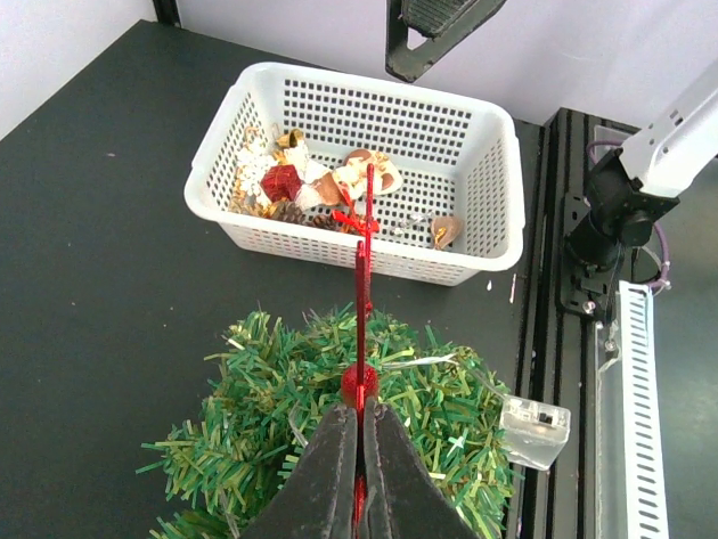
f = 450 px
Is the spot at (556, 145) more in the foreground than the spot at (311, 172)?
=> no
Depth reading at the spot at (113, 225)? Tell me briefly.
=> Around 53.9 centimetres.
Taking depth into account, what's the distance between the spot at (123, 160) and the spot at (556, 145)? Answer in a sentence.
=> My estimate is 64.0 centimetres.
If I drew a straight line from the spot at (604, 337) to the spot at (113, 225), how long would it be? Answer in a sentence.
=> It comes to 60.2 centimetres.
Are the camera and the spot at (122, 415) more than 60 centimetres apart?
=> no
Next, the distance between the spot at (111, 177) and the spot at (122, 415). Tell me briefly.
=> approx 31.7 centimetres
